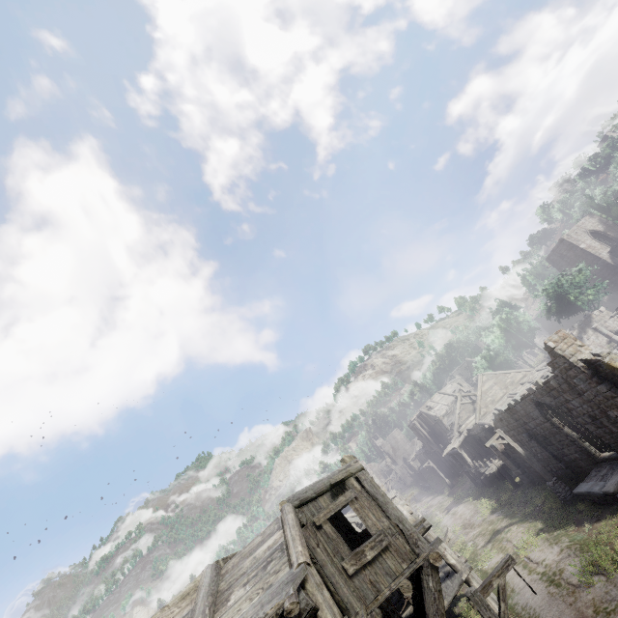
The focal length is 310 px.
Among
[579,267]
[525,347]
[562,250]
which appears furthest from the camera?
[525,347]

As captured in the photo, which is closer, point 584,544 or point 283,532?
point 283,532

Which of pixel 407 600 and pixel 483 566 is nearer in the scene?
pixel 407 600

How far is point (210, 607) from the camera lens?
6852 millimetres

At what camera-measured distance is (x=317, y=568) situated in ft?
26.0

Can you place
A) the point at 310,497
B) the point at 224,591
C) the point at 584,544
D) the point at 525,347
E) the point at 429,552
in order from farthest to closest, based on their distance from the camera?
1. the point at 525,347
2. the point at 584,544
3. the point at 310,497
4. the point at 429,552
5. the point at 224,591

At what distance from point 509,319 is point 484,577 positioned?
33099 millimetres

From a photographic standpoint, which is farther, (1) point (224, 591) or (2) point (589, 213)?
(2) point (589, 213)

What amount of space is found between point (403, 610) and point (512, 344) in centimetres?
3701

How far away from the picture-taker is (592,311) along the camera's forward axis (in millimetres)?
31219

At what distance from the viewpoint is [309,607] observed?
5.87 m

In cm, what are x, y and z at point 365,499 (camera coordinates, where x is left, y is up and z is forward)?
(-159, -535, 867)

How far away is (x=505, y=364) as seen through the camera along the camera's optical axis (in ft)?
140

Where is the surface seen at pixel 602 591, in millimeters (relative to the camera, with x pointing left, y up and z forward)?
(-10522, -10140, 11094)

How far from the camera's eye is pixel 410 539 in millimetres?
8016

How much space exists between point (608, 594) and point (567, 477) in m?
10.6

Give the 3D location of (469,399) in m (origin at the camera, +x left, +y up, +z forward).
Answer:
(-28.44, -15.97, 54.66)

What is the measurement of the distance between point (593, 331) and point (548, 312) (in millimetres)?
4548

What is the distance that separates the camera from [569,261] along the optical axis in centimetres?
3775

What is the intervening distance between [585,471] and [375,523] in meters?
18.3

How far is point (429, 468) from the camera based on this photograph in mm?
64688

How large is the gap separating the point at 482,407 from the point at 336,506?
29166 mm

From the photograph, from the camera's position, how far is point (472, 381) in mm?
61594
